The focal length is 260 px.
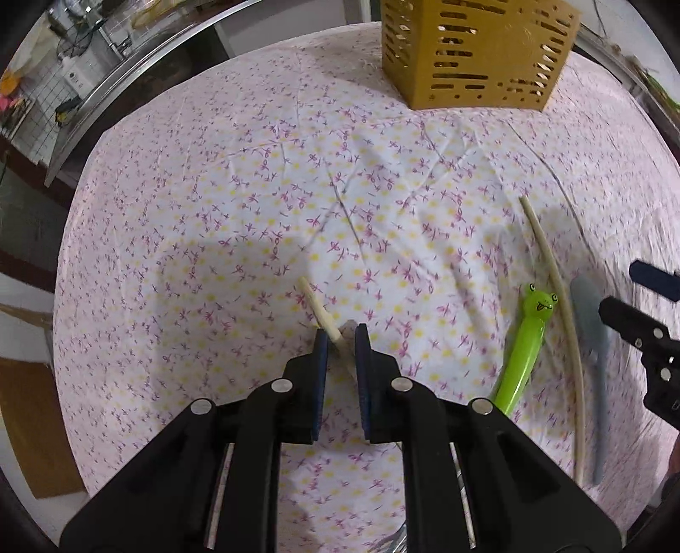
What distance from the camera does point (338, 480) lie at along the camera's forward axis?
105mm

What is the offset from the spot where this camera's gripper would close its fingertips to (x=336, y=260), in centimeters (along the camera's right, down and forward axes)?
(-0.1, -4.0, 0.9)

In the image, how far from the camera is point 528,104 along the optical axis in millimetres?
159

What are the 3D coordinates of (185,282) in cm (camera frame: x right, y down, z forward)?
(-9.7, 0.7, 14.5)

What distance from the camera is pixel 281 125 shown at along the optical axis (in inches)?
6.78

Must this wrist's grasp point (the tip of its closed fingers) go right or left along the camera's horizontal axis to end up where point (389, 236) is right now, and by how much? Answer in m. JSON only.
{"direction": "right", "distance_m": 0.027}

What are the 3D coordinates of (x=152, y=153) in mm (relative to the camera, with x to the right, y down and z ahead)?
(-184, -115, 191)

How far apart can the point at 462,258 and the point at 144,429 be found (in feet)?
0.78

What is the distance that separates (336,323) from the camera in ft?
0.43

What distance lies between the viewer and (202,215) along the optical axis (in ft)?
0.52

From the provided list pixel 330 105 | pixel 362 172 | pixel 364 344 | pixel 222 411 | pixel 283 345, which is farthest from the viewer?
pixel 330 105

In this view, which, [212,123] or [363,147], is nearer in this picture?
[363,147]

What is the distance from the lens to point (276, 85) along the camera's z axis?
19.3 cm

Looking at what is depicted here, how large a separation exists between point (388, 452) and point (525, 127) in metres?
0.26

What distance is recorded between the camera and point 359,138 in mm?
162

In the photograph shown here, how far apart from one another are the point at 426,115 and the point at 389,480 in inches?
9.32

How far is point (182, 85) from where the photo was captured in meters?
0.23

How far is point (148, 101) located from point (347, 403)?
0.86 m

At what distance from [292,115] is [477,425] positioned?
0.21 meters

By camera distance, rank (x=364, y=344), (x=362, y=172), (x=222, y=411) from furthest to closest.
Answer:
(x=362, y=172) > (x=364, y=344) > (x=222, y=411)

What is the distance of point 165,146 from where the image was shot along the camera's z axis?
0.629 feet

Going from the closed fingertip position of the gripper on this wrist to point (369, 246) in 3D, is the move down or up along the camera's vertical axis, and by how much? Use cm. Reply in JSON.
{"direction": "up", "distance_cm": 4.8}

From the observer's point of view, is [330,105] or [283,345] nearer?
[283,345]

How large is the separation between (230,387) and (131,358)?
3.52 inches

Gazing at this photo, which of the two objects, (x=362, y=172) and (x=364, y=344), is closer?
(x=364, y=344)

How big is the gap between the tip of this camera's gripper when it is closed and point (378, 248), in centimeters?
5.2

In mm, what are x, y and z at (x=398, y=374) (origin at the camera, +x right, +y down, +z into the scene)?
(21, 37, 88)
